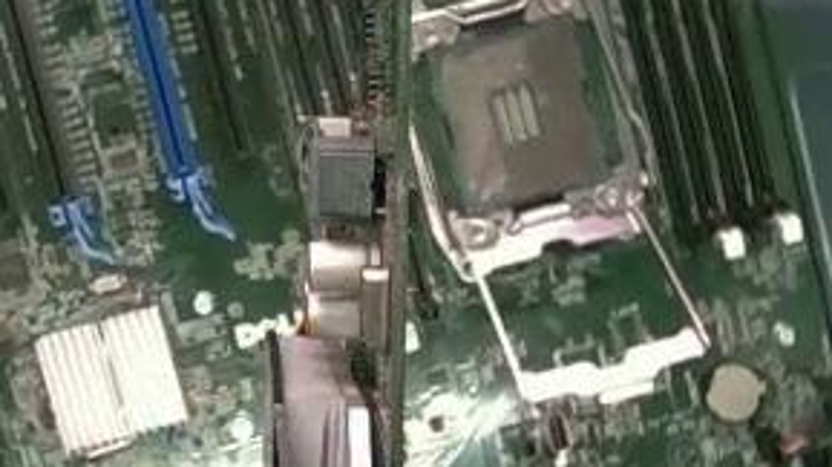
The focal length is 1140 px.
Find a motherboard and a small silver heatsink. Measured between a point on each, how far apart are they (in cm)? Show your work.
Motherboard: at (133, 119), depth ≈ 39.1 cm
Small silver heatsink: at (116, 384), depth ≈ 38.9 cm
Difference in the image plane ≈ 9.1 cm
Depth difference = 39.1 - 38.9 = 0.2 cm
Total distance = √(difference in the image plane² + depth difference²) = √(9.1² + 0.2²) = 9.1 cm
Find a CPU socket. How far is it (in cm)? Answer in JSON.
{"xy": [534, 119], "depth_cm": 39.3}
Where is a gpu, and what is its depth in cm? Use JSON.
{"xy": [329, 436], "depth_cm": 13.3}
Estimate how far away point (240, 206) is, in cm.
39.3
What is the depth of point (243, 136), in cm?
38.9
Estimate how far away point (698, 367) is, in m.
0.400
